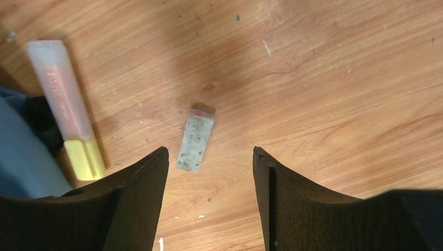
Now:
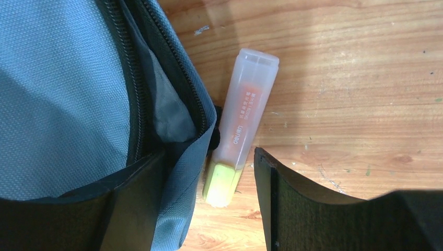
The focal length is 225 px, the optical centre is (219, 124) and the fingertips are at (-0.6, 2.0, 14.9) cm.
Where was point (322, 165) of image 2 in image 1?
[161, 115]
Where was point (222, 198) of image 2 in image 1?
[87, 172]
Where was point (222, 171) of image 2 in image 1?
[72, 146]
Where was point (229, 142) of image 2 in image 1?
[62, 119]
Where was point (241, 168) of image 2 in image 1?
[91, 139]
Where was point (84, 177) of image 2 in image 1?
out of view
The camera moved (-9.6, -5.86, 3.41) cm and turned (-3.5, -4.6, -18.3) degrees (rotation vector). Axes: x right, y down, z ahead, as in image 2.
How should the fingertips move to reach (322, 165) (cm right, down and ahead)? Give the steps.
Same point in image 1: (161, 115)
Lens distortion: small
Corrected for the turn = (161, 115) rotated by (3.5, 4.6, 18.3) degrees = (187, 87)
Disparity in x = 187 - 322 = -135 px
Pixels from centre = 187 - 219 = -32 px
Depth = (focal length * move right - pixels from centre * move ahead) / disparity = (225 * (-9.6) - (-32) * 3.41) / (-135) = (-2160 - (-109.12)) / (-135) = -2050.88 / (-135) = 15.2 cm
Right of the camera = (x - centre x) * depth / focal length = (322 - 219) * 15.2 / 225 = 7.0 cm
Down from the camera = (y - centre y) * depth / focal length = (165 - 124) * 15.2 / 225 = 2.8 cm
Offset = (right, down, depth) - fingertips = (7.0, 2.8, 15.2) - (-0.6, 2.0, 14.9) = (7.6, 0.8, 0.3) cm
Is that point where the fingertips would close? no
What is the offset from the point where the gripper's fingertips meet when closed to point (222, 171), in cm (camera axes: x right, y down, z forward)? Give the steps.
Same point in image 1: (72, 146)
Lens distortion: small
Corrected for the turn = (72, 146) rotated by (3.5, 4.6, 18.3) degrees = (99, 89)
Disparity in x = 99 - 222 = -123 px
Pixels from centre = 99 - 219 = -120 px
Depth = (focal length * move right - pixels from centre * move ahead) / disparity = (225 * (-9.6) - (-120) * 3.41) / (-123) = (-2160 - (-409.2)) / (-123) = -1750.8 / (-123) = 14.2 cm
Right of the camera = (x - centre x) * depth / focal length = (222 - 219) * 14.2 / 225 = 0.2 cm
Down from the camera = (y - centre y) * depth / focal length = (171 - 124) * 14.2 / 225 = 3.0 cm
Offset = (right, down, depth) - fingertips = (0.2, 3.0, 14.2) - (-0.6, 2.0, 14.9) = (0.8, 1.0, -0.7) cm
Is that point where the fingertips would close? yes
